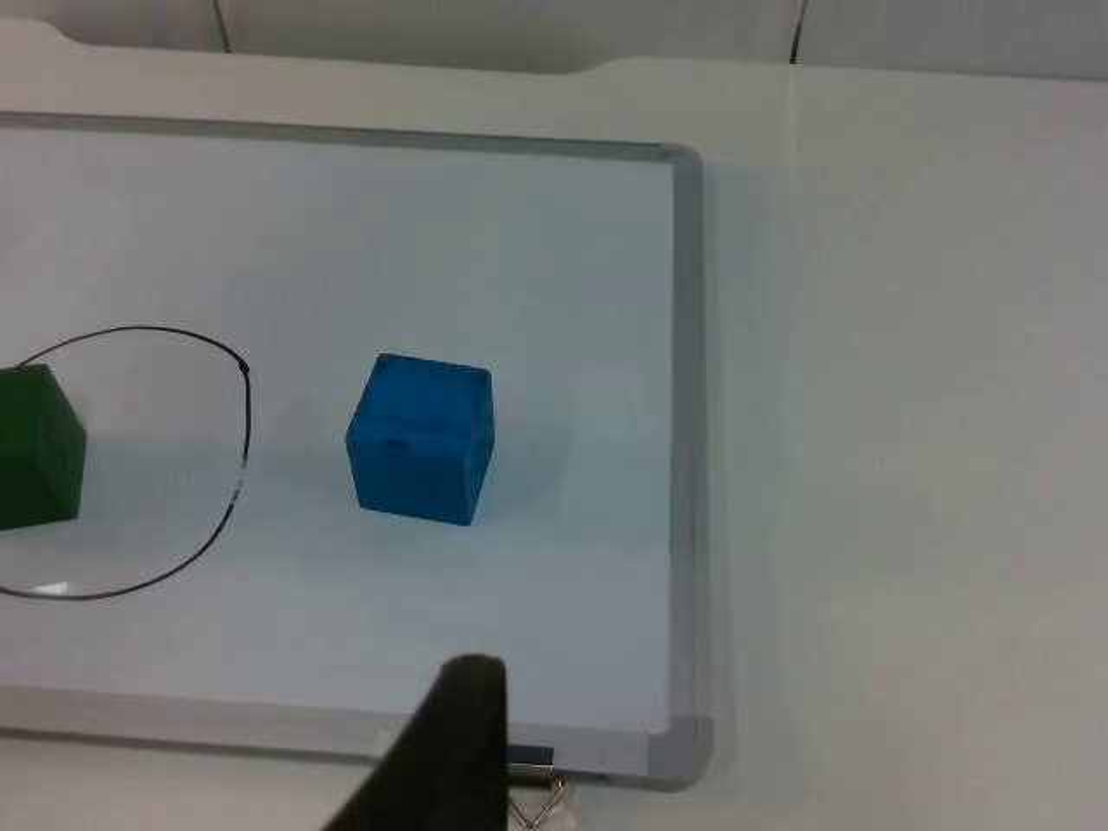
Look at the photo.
### Measuring each object's horizontal distance from the right edge of the image, which is farther, the blue cube located at (421, 437) or the green cube located at (44, 440)?
the green cube

### If things can only be pushed leftward in the camera's view, which of the green cube located at (44, 440) or the blue cube located at (421, 437) should be pushed to widen the gap between them?
the green cube

